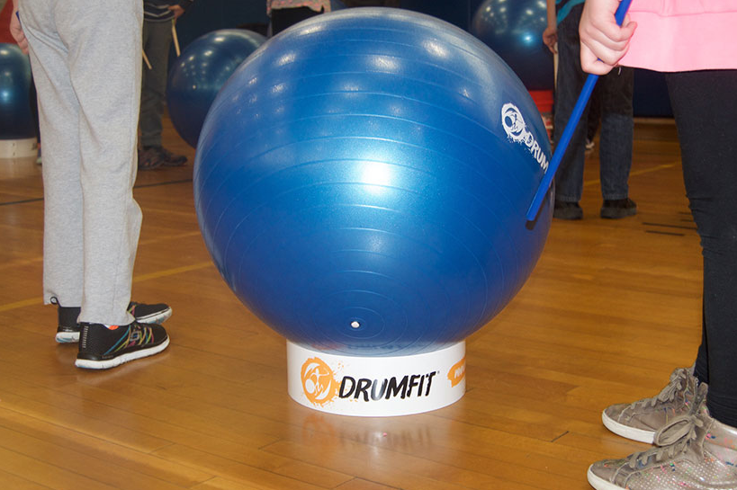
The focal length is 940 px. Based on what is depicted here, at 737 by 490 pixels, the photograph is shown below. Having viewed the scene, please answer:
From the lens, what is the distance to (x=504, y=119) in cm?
194

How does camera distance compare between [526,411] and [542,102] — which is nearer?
[526,411]

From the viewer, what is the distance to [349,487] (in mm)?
1770

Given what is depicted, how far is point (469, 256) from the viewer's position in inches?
74.3

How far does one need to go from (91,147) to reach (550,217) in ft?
3.79

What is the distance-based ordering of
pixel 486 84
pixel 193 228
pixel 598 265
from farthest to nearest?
1. pixel 193 228
2. pixel 598 265
3. pixel 486 84

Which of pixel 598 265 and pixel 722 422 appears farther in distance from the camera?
pixel 598 265

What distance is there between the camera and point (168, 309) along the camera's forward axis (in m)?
2.83

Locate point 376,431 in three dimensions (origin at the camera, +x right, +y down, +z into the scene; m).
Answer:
(0.02, 0.40, 2.03)

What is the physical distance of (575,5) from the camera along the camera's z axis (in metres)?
3.93

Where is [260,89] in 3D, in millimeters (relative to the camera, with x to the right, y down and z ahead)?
(-224, -323, 1955)

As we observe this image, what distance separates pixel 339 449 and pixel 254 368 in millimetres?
586

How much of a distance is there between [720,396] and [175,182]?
15.3 feet

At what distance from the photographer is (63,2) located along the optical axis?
2.33 m

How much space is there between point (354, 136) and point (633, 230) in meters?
2.64

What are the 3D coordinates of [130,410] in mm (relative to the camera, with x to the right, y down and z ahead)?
(-557, 387, 2206)

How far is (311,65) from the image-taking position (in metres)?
1.92

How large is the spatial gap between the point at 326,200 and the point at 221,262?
0.36m

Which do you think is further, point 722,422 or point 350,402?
point 350,402

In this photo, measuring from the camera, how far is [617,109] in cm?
430

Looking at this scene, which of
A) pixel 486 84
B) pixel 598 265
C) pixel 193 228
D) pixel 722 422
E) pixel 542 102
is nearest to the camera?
pixel 722 422

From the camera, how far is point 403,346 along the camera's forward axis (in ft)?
6.55

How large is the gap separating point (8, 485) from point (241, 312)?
1.25 m
